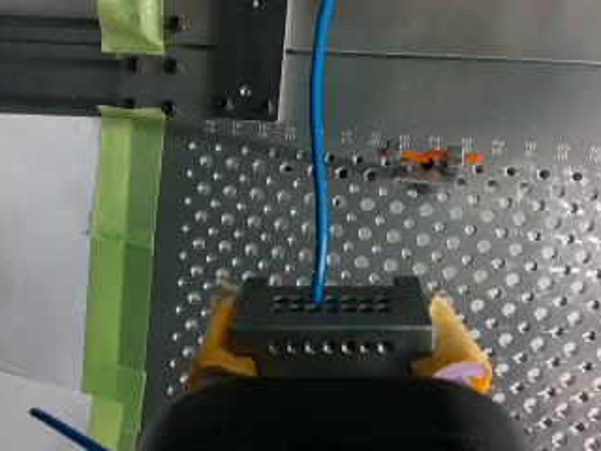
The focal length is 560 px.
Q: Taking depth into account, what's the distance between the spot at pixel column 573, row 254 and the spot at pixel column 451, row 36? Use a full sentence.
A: The direct distance between the spot at pixel column 573, row 254 and the spot at pixel column 451, row 36 works out to 6.4 inches.
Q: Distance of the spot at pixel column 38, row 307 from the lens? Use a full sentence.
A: The estimated depth of the spot at pixel column 38, row 307 from the camera is 17.5 inches.
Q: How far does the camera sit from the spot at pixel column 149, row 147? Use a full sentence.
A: Relative to the camera, the spot at pixel column 149, row 147 sits at a depth of 16.6 inches.
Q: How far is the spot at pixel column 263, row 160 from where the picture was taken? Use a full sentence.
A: The range from the camera to the spot at pixel column 263, row 160 is 15.9 inches.
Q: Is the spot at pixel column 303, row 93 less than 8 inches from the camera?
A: no
